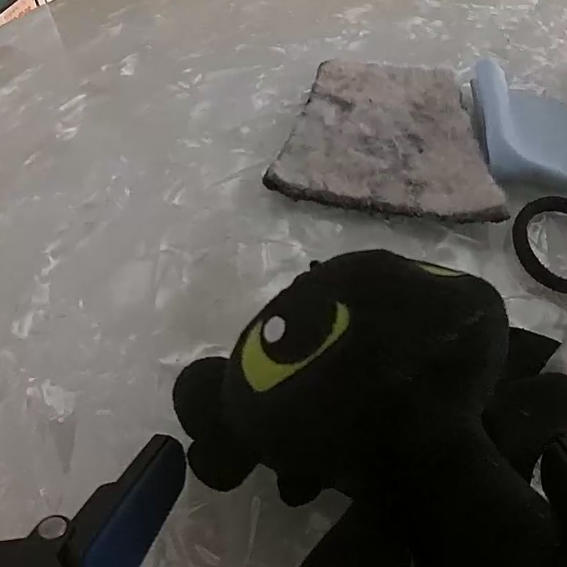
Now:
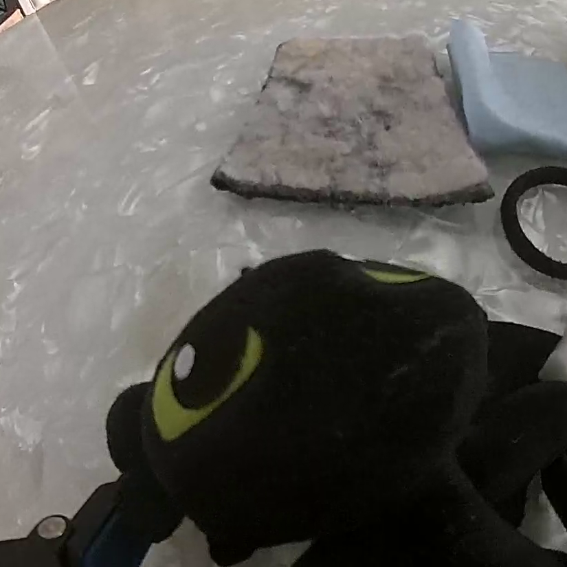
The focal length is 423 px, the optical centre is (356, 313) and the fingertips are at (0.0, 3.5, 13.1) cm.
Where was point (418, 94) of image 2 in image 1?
[447, 124]
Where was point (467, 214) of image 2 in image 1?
[483, 232]
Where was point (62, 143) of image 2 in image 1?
[101, 129]
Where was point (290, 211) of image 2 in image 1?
[331, 216]
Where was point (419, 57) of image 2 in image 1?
[448, 90]
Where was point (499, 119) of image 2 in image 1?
[515, 152]
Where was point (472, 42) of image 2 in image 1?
[495, 80]
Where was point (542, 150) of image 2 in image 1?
[548, 182]
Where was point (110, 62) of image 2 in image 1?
[148, 56]
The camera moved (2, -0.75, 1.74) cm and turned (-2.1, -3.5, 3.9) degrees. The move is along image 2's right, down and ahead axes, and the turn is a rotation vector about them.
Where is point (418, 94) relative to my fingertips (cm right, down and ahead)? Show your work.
In image 1: (447, 124)
Lens distortion: noticeable, but triangulation still works here
With the camera's turn undone = (447, 124) rotated by (2.1, 3.5, -3.9) degrees = (462, 95)
Parallax in x = 462 - 418 = 44 px
Pixels from centre = 462 - 356 = 106 px
Depth = (focal length * move right - pixels from centre * move ahead) / parallax = (423 * 2 - 106 * 1.74) / 44 = (846 - 184.44) / 44 = 661.56 / 44 = 15.0 cm
Right of the camera: about 2.5 cm
Down from the camera: about -8.7 cm
Offset = (right, down, depth) - fingertips = (2.5, -8.7, 15.0) - (0.0, 3.5, 13.1) = (2.5, -12.2, 1.9) cm
Would the fingertips close on that exact spot? no
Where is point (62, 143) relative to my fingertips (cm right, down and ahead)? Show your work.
In image 1: (101, 129)
Lens distortion: too large to triangulate
Estimated depth: about 16.1 cm
Right of the camera: about -14.7 cm
Down from the camera: about -8.5 cm
Offset = (right, down, depth) - fingertips = (-14.7, -8.5, 16.1) - (0.0, 3.5, 13.1) = (-14.7, -12.0, 3.0) cm
Would the fingertips close on that exact spot? no
